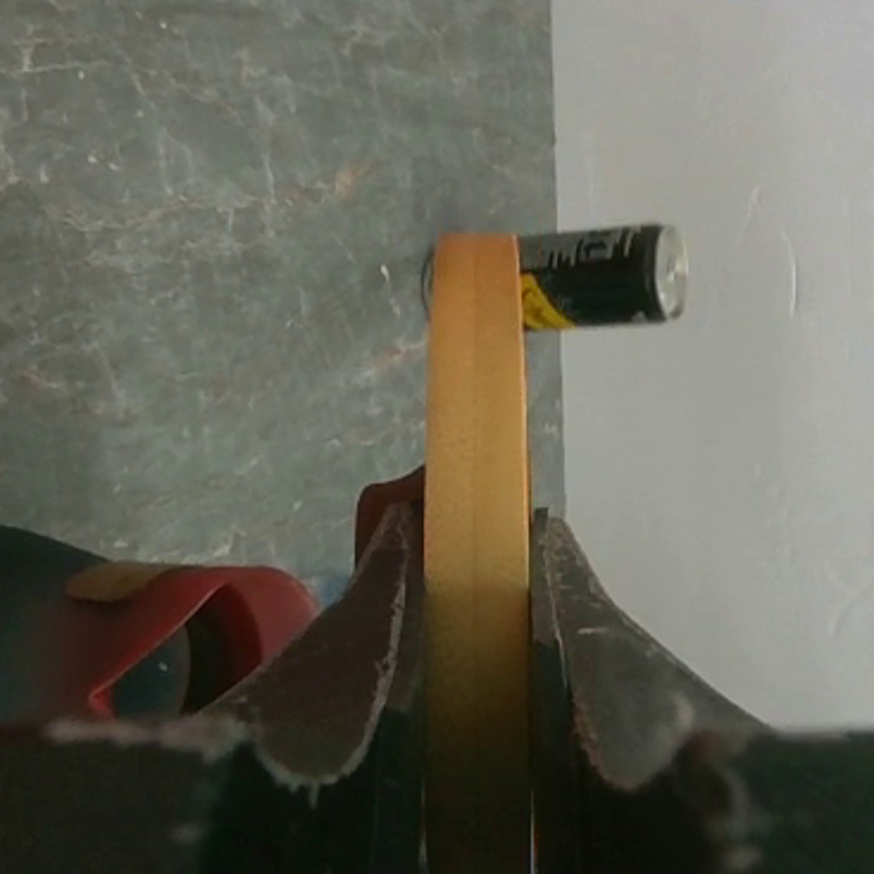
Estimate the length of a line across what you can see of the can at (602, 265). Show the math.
True size ≈ 5.3 cm
Opposite edges: (600, 230), (607, 325)
Apparent size = sqrt((607 - 600)^2 + (325 - 230)^2) = 95 px
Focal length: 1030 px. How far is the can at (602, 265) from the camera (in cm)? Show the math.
Depth = focal length * true size / apparent size = 1030 * 5.3 / 95 = 57.5 cm
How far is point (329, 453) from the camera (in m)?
0.536
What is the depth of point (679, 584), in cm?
79.6
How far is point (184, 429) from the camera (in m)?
0.448
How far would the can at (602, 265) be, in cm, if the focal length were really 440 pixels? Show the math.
Depth = focal length * true size / apparent size = 440 * 5.3 / 95 = 24.5 cm
